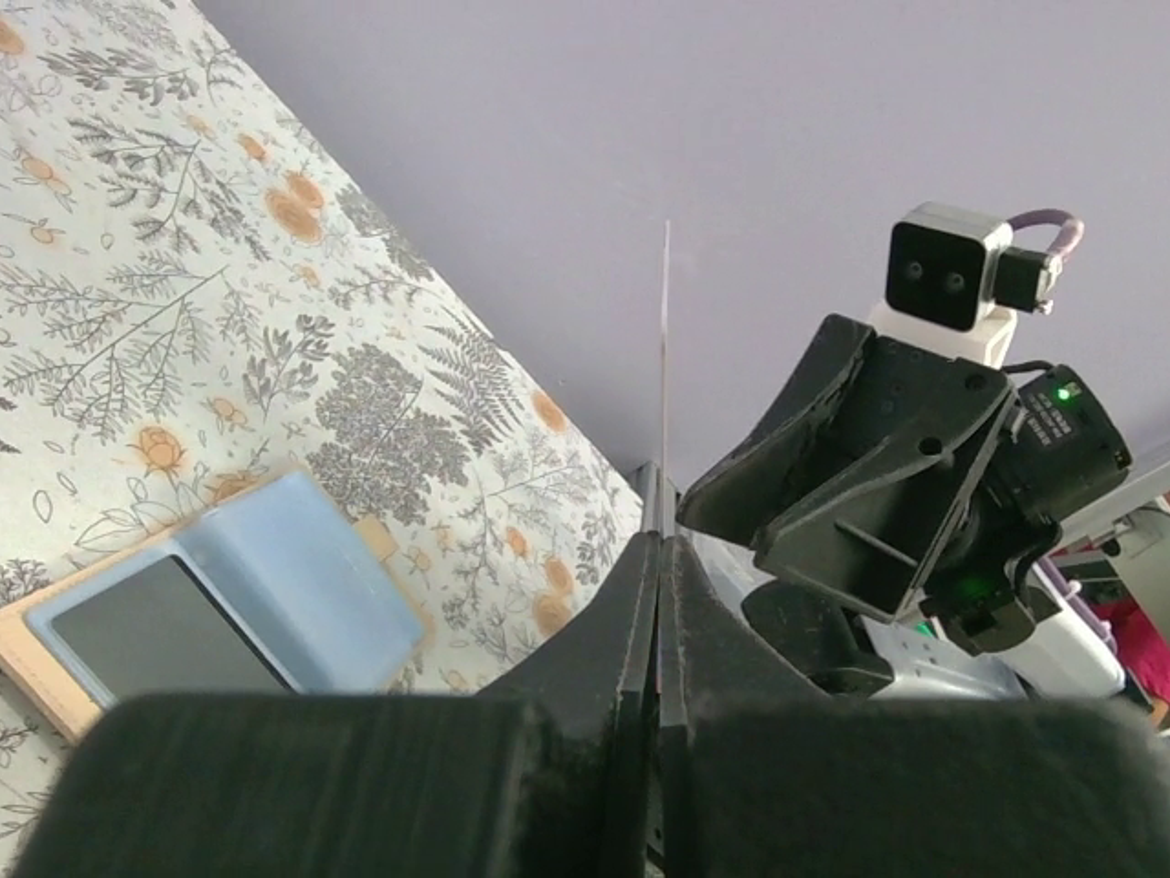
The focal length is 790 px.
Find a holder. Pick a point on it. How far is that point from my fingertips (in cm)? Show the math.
Where the fingertips would meet: pixel (661, 546), depth ≈ 14.9 cm
Holder: pixel (306, 567), depth ≈ 32.6 cm
Forward = object depth − fingertip depth = 32.6 − 14.9 = 17.7 cm
Right of the fingertips ≈ -15.1 cm
Down from the fingertips ≈ 3.2 cm
Distance = √(forward² + right² + down²) = √(17.7² + (-15.1)² + 3.2²) = 23.5 cm
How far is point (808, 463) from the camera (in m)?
0.31
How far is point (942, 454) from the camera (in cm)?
27.1
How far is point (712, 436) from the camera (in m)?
0.78
